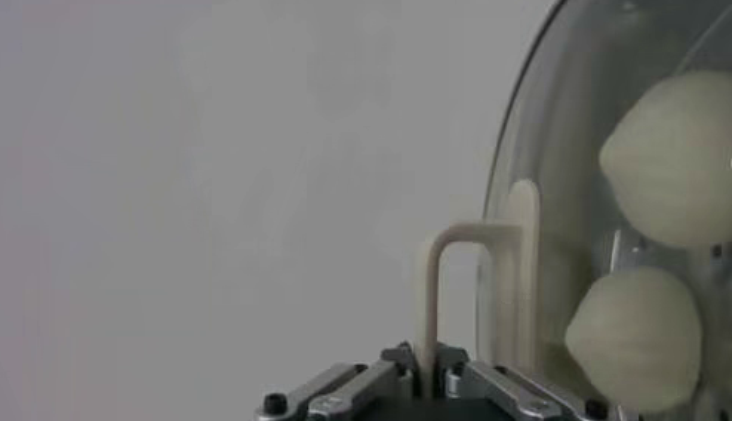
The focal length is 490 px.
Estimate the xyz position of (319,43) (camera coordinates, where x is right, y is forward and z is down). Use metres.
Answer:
(-0.047, 0.517, -0.172)

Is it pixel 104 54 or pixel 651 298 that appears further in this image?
pixel 104 54

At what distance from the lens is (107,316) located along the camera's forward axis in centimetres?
49.9

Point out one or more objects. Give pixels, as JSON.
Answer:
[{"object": "steamed baozi", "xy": [694, 157]}]

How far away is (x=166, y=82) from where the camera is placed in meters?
0.524

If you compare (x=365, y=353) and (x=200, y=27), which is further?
(x=200, y=27)

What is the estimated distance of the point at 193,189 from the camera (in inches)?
20.07

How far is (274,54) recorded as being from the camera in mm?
517

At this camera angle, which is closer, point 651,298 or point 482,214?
point 651,298

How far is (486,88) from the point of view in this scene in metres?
0.505

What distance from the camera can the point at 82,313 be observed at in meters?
0.501

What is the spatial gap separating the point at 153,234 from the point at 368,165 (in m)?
0.228

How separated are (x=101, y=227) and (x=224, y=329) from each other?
0.532 ft

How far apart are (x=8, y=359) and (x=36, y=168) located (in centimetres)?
19.1

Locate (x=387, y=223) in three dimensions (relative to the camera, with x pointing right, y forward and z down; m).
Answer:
(0.022, 0.493, 0.013)

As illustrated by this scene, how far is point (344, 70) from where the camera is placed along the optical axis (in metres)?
0.513

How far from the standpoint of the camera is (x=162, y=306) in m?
0.498

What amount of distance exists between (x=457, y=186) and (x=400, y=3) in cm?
20.3
